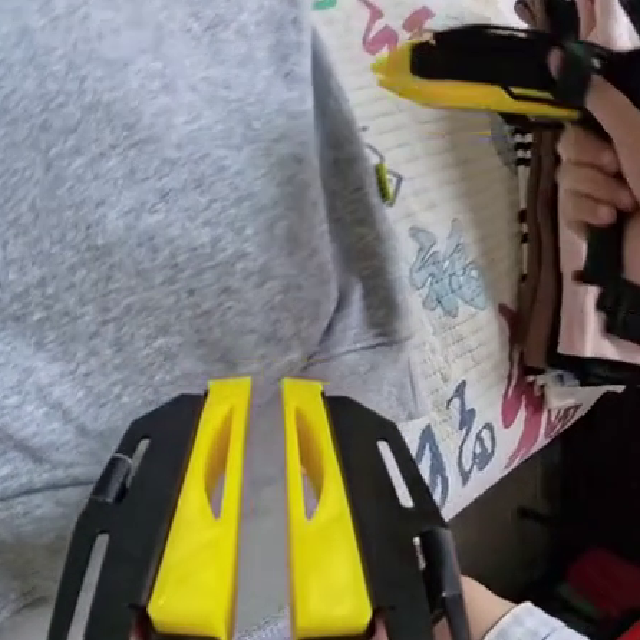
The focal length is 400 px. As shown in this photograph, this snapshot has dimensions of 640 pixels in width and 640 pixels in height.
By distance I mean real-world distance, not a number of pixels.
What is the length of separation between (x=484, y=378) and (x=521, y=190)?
188 mm

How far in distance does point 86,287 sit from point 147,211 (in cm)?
5.1

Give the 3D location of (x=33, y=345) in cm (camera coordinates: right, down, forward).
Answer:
(-14.4, 0.9, 17.1)

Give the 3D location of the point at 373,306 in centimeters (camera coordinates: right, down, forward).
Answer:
(3.5, -0.9, 26.6)

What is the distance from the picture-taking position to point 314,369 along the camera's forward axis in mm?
246

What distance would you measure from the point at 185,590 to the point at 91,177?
8.03 inches

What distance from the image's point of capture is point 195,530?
0.07m

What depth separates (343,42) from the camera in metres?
0.29

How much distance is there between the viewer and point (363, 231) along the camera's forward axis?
26.6 cm

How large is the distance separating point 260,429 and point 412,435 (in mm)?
129

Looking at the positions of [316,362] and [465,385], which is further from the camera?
[465,385]

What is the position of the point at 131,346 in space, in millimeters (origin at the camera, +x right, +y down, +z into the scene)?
(-95, 12, 189)

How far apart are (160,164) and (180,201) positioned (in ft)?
0.08

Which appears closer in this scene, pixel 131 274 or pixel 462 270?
pixel 131 274

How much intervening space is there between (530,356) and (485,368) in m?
0.05

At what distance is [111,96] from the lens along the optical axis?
0.19 metres

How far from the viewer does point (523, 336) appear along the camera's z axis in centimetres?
35.4

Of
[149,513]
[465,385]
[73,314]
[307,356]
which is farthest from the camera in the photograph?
[465,385]

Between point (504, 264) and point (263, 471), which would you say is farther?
point (504, 264)

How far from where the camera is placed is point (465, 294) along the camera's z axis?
12.79 inches

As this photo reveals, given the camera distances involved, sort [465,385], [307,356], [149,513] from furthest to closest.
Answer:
[465,385], [307,356], [149,513]

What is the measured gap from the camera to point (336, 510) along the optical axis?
0.08 m

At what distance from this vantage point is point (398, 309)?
27.1 centimetres
